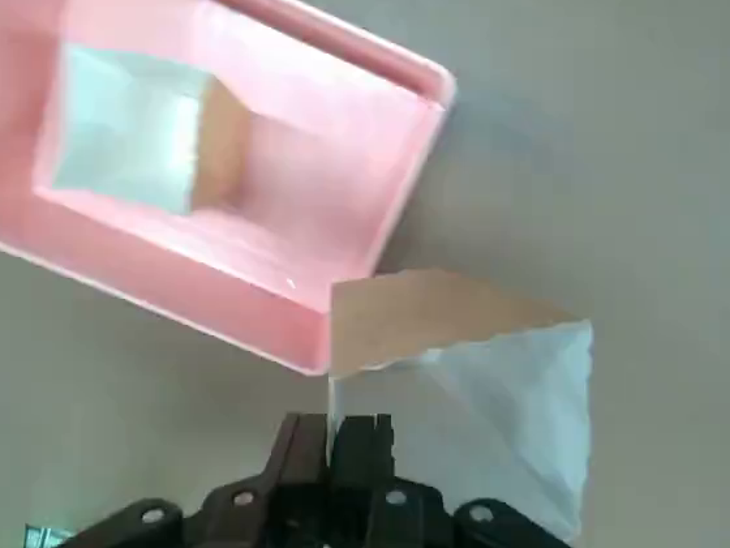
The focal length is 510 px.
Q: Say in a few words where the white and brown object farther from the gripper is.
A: In the pink tray
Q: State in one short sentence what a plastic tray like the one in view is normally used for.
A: It is used for holding or carrying small items together.
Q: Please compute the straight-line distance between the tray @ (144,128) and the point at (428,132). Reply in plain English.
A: roughly 17.8 cm
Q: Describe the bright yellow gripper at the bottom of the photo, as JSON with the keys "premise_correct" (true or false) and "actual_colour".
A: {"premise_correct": false, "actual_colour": "black"}
